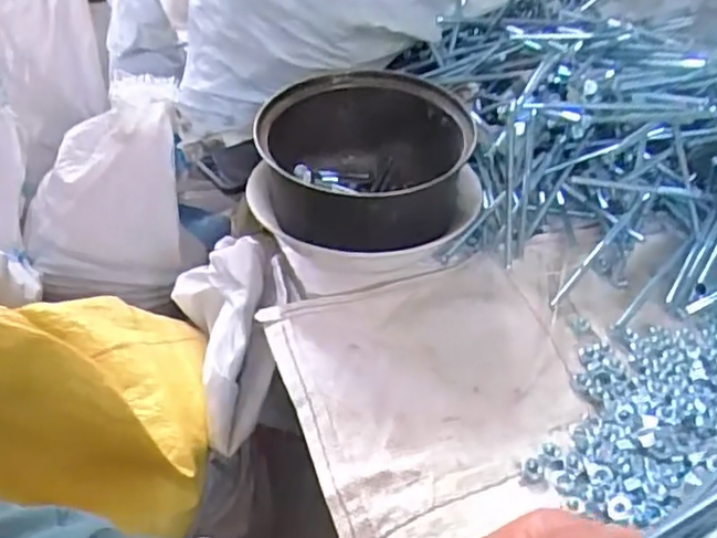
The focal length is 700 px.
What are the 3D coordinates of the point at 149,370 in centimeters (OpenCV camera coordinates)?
(-18.2, 8.8, 60.4)

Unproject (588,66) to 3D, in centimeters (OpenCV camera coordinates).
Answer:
(22.0, -19.4, 67.0)

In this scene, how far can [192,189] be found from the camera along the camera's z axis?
2.810 ft

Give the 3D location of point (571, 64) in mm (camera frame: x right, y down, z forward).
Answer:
(200, -192, 657)

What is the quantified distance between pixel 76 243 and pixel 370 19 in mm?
436

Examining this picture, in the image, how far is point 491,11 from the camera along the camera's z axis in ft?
2.531

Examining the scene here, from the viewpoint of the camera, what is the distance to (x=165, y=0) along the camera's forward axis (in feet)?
3.898

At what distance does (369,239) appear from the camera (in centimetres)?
53.8

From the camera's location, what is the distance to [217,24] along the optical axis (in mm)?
717

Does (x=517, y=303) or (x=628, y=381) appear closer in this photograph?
(x=628, y=381)

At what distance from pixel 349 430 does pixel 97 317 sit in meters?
0.310

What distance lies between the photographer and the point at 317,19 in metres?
0.675

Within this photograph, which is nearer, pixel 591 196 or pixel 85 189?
pixel 591 196

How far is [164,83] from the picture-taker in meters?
0.798

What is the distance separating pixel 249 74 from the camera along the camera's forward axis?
74.7 cm

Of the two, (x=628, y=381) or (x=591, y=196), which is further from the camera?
(x=591, y=196)

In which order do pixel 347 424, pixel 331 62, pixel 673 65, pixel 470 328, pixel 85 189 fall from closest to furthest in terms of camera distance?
pixel 347 424, pixel 470 328, pixel 673 65, pixel 331 62, pixel 85 189

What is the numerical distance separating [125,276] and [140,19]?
22.03 inches

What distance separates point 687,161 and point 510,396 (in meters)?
0.316

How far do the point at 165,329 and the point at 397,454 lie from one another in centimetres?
33.0

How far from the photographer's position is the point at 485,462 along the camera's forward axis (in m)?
0.436

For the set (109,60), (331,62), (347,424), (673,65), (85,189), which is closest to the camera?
(347,424)

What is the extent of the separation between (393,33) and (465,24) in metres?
0.139
